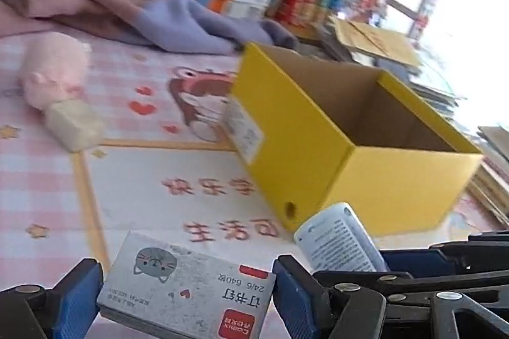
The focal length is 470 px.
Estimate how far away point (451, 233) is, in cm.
54.9
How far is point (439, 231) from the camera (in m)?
0.543
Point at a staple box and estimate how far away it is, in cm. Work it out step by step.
Position in the image: (187, 304)
Endpoints: (108, 273), (264, 319)
Apparent size = sqrt((264 - 108)^2 + (319 - 273)^2) = 163 px
Physical size: about 5.0 cm
Depth = focal length * physical size / apparent size = 470 * 5.0 / 163 = 14.4 cm
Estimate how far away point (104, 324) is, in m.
0.312
